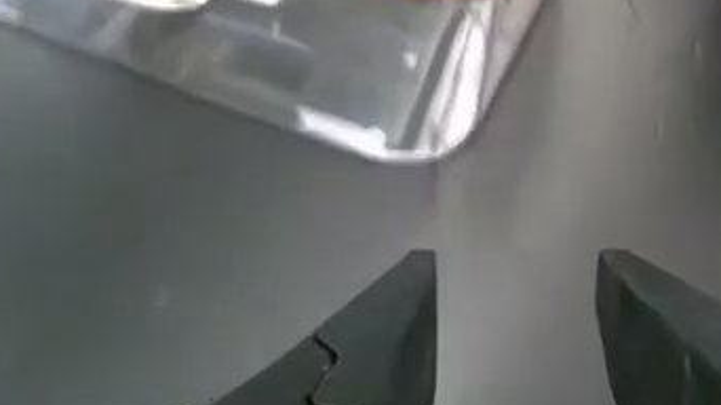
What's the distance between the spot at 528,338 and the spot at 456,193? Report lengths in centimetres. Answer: 5.4 centimetres.
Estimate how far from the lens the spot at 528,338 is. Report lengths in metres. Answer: 0.198 metres.
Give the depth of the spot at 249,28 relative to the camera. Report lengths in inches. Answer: 10.7 inches.
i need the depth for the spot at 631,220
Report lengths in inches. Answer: 8.4 inches.
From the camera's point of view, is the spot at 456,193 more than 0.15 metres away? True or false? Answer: True.
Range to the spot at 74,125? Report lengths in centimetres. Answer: 25.8 centimetres.
